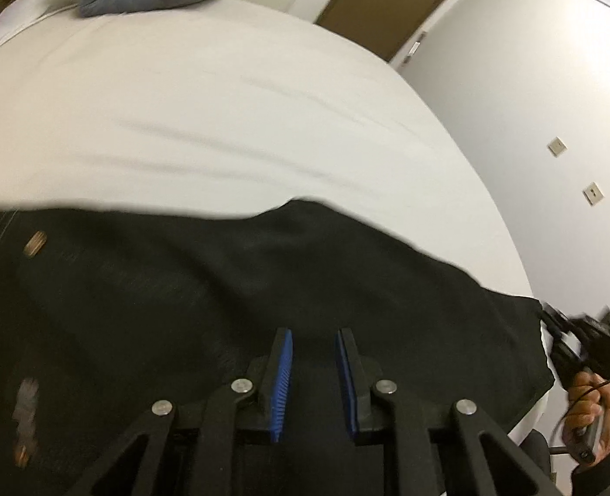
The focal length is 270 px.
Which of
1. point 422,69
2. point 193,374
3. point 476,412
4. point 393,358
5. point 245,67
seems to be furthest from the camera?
point 422,69

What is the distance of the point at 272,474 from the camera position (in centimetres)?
10.2

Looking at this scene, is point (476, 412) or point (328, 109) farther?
point (328, 109)

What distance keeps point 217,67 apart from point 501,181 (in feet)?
4.655

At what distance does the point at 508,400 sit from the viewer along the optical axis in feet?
0.647

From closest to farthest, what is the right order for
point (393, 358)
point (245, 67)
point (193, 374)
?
point (193, 374) < point (393, 358) < point (245, 67)

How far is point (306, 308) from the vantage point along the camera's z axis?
16.5cm

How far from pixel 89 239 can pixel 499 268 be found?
505mm

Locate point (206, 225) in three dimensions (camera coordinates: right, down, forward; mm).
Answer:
(-64, -15, 165)

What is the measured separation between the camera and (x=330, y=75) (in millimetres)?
490

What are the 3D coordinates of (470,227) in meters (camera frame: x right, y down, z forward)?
(0.264, -0.035, 0.371)

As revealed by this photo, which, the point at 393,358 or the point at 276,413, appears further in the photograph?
the point at 393,358

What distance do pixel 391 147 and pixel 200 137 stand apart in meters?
0.296

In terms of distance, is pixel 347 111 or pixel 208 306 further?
pixel 347 111

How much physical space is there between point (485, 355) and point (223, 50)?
0.583 metres

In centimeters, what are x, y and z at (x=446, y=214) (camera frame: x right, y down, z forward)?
(20.6, -5.0, 35.2)

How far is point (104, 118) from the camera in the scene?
0.182 meters

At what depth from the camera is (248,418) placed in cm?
6.7

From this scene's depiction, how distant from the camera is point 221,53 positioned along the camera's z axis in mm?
349

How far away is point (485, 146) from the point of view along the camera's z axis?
1211 millimetres

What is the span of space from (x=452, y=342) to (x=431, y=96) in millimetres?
2076

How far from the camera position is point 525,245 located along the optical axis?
96.7 cm

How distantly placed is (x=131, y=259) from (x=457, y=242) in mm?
362
